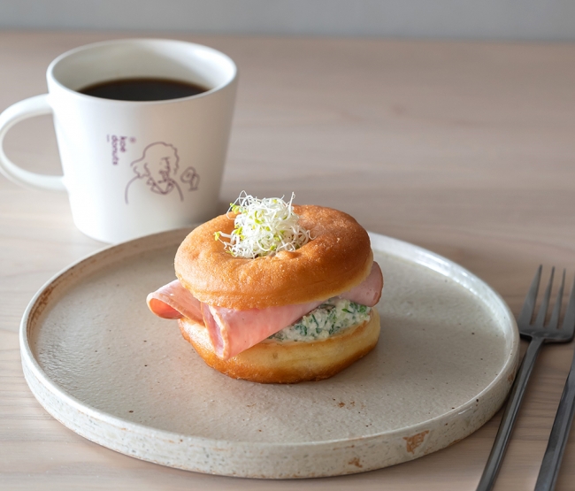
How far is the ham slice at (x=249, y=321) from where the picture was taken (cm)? Estimated at 48.0 centimetres.
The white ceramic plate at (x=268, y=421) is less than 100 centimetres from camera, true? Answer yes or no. yes
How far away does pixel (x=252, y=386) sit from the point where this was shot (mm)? The depth is 490 millimetres.
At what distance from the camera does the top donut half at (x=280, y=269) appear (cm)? The top donut half at (x=280, y=269) sits about 47.9 centimetres away.
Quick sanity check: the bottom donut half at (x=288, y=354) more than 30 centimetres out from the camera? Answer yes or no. yes
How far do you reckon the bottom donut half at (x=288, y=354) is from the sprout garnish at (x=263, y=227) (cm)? My estimate is 5.6 centimetres.
